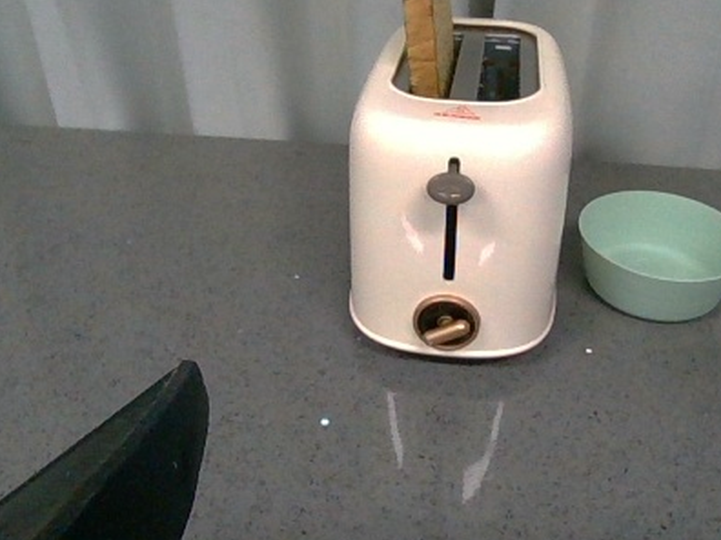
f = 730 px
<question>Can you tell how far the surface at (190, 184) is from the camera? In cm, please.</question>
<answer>Approx. 67cm</answer>
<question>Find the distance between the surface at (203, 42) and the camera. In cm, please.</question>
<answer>Approx. 69cm</answer>
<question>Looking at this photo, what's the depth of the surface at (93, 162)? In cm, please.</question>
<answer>Approx. 71cm</answer>
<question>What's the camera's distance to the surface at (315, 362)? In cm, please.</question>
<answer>Approx. 46cm</answer>
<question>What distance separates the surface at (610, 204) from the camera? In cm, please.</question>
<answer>Approx. 53cm</answer>
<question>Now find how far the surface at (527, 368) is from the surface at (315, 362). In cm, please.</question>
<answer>Approx. 13cm</answer>
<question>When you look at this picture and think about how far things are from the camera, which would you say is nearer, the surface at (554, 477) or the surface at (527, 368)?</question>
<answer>The surface at (554, 477)</answer>
